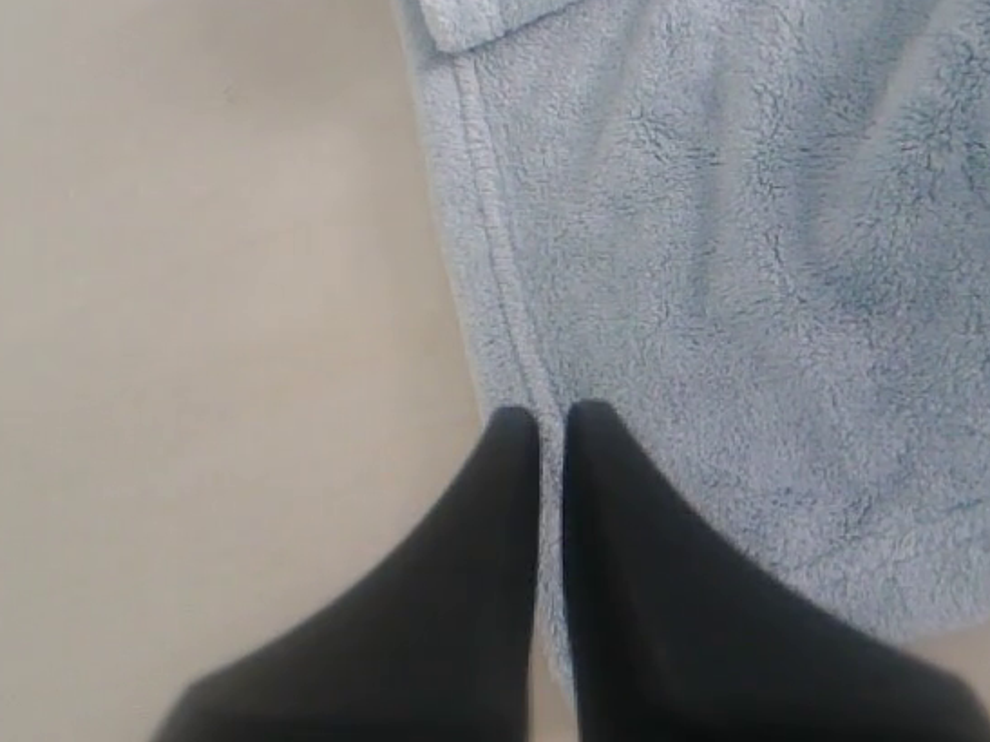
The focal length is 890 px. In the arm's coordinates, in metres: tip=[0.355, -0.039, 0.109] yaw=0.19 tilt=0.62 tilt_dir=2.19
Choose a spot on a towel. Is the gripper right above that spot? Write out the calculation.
Towel: pixel (780, 142)
Going straight down, the gripper lands at: (688, 483)
Gap right in the image ≈ 0.028 m
Gap up in the image ≈ 0.090 m
Image right, in the arm's axes = (cos(yaw), sin(yaw)) = (cos(0.19), sin(0.19)) = (0.982, 0.189)
Image up, in the arm's axes = (-sin(yaw), cos(yaw)) = (-0.189, 0.982)
Move = gap right × image right + gap up × image up = 0.028 × (0.982, 0.189) + 0.090 × (-0.189, 0.982) = (0.010, 0.094) m
Target = tip + move = (0.355, -0.039) + (0.010, 0.094) = (0.365, 0.055) m
Length of the move = √(0.010² + 0.094²) = 0.095 m
Lined up (within 0.02 m)? 0.095 ≥ 0.02, so no
